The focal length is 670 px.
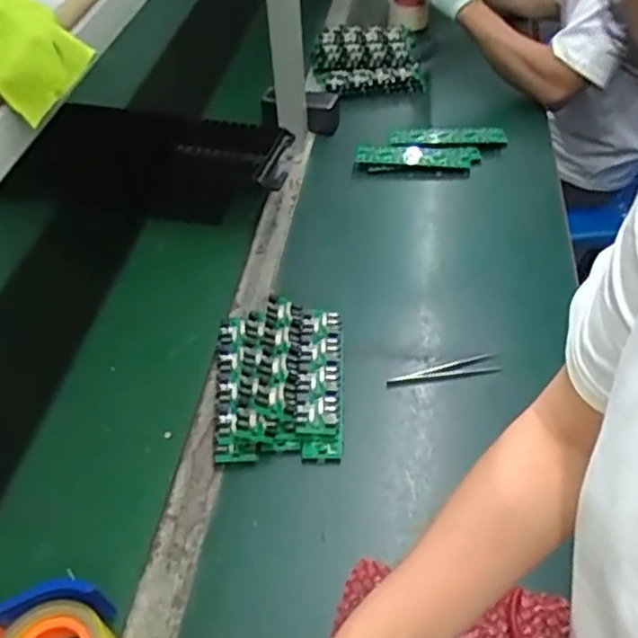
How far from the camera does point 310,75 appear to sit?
123.5cm

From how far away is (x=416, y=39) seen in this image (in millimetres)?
1355

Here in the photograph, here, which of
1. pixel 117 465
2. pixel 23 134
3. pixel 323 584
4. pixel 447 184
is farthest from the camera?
pixel 447 184

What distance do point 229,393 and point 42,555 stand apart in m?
0.243

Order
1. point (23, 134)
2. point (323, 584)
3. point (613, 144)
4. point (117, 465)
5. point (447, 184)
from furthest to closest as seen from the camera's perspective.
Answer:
1. point (613, 144)
2. point (447, 184)
3. point (117, 465)
4. point (323, 584)
5. point (23, 134)

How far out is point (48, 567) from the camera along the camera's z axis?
655 millimetres

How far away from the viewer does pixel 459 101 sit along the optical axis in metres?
1.200

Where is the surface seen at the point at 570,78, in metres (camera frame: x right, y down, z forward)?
(0.418, -0.400, 1.116)

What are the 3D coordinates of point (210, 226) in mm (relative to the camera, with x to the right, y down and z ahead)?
(-164, -139, 1014)

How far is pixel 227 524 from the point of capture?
0.659m

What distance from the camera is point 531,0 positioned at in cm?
140.5

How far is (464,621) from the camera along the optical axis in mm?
419

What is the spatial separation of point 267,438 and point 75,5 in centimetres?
43.8

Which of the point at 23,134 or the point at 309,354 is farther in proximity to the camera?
the point at 309,354

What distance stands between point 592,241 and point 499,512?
110.0cm

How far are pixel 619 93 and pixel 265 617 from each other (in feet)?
3.592

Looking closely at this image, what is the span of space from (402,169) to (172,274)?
0.389m

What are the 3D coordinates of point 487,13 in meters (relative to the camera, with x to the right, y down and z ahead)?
(0.284, -0.515, 1.132)

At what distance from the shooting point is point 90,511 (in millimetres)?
688

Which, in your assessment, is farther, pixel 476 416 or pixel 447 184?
pixel 447 184

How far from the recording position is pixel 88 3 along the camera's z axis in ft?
1.492

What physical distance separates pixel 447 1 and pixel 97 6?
83.7 cm

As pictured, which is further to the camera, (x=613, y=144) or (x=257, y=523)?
(x=613, y=144)
